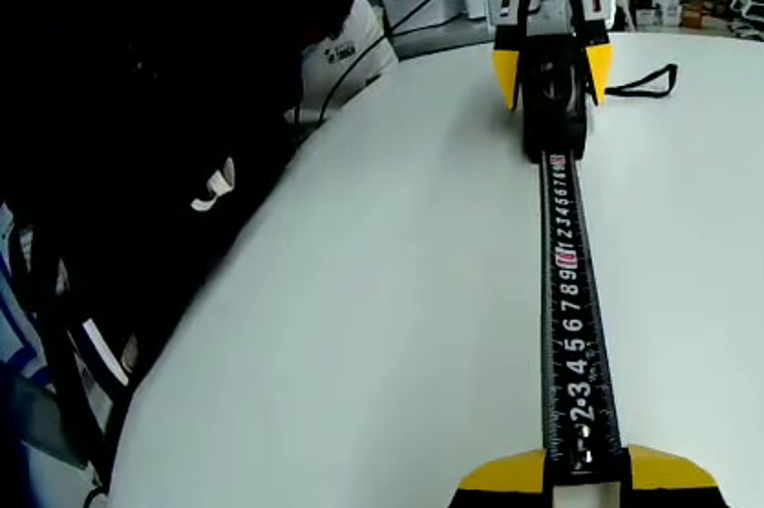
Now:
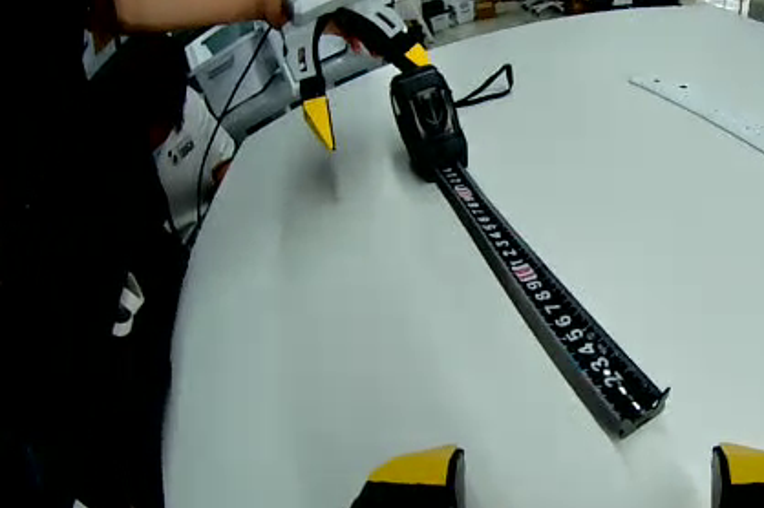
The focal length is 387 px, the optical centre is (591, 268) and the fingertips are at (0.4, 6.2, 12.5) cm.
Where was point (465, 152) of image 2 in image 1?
[580, 141]
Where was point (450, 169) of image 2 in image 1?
[560, 155]
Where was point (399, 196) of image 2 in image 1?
[500, 165]
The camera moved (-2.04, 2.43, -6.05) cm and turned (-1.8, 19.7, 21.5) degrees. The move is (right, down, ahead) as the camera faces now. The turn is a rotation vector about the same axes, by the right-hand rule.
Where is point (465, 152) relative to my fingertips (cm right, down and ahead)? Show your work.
Match in image 1: (580, 141)
Lens distortion: too large to triangulate
Estimated depth ≈ 29.2 cm
Right of the camera ≈ -10.2 cm
Down from the camera ≈ -9.4 cm
Offset = (right, down, depth) − fingertips = (-10.2, -9.4, 29.2) − (0.4, 6.2, 12.5) = (-10.6, -15.6, 16.7) cm
Would the fingertips close on that exact spot? no
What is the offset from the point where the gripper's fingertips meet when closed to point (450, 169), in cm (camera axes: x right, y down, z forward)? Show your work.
Match in image 1: (560, 155)
Lens distortion: too large to triangulate
Estimated depth ≈ 29.0 cm
Right of the camera ≈ -11.4 cm
Down from the camera ≈ -8.0 cm
Offset = (right, down, depth) − fingertips = (-11.4, -8.0, 29.0) − (0.4, 6.2, 12.5) = (-11.8, -14.2, 16.5) cm
Would the fingertips close on that exact spot? no
